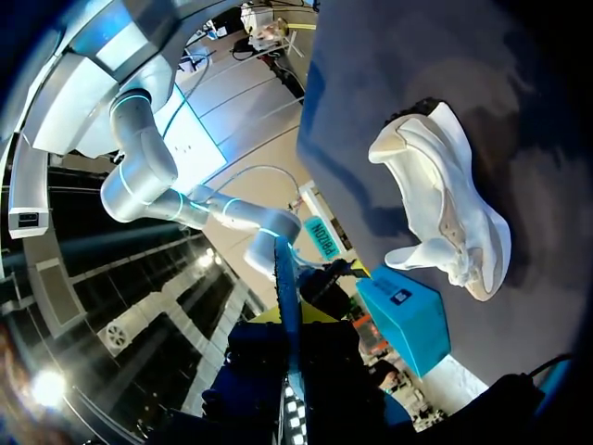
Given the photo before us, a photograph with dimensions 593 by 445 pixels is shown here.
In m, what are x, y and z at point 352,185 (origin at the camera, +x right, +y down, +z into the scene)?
(0.180, -0.129, 0.587)

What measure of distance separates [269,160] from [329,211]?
0.876 meters

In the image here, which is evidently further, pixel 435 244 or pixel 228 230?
pixel 228 230

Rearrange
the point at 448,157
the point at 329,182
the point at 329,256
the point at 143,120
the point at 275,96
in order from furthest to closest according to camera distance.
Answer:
the point at 275,96
the point at 329,256
the point at 329,182
the point at 143,120
the point at 448,157

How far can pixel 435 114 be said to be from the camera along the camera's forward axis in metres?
0.154

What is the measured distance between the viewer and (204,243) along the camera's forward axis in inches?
283.68

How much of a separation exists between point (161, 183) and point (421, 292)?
680mm

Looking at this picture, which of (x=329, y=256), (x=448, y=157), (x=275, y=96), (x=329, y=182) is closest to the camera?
(x=448, y=157)

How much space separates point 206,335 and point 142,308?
2.581 metres

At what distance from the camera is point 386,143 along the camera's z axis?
0.171m

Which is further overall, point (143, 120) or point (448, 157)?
point (143, 120)

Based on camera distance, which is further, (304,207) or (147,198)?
(304,207)

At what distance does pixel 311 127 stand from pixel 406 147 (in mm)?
498

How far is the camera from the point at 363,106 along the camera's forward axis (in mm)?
299

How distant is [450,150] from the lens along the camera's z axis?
15.0cm

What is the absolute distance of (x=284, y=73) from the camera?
1898 millimetres

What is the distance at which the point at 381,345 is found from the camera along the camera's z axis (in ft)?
9.306

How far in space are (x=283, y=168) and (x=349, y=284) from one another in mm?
1790

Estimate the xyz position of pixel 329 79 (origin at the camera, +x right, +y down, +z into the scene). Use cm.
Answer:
(7.3, -31.4, 32.5)

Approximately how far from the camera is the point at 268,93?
6.550 feet

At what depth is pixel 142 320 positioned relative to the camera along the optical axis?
124.49 inches

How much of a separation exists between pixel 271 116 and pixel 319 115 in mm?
1815

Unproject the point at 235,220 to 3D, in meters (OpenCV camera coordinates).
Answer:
(-0.169, -0.020, 0.542)
